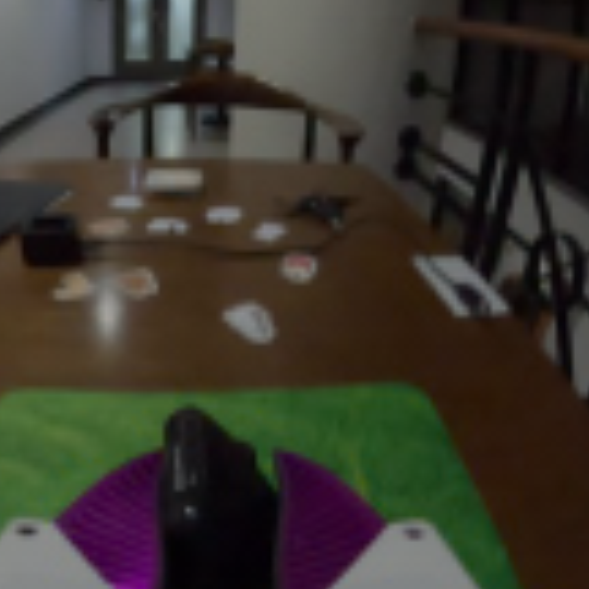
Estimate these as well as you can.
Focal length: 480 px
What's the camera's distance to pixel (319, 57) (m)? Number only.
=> 1.387
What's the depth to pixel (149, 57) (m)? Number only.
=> 5.745
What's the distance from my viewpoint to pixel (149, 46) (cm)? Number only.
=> 566.3
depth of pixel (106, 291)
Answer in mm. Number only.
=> 346
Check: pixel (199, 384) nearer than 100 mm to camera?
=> no
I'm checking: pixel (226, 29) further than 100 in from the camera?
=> yes
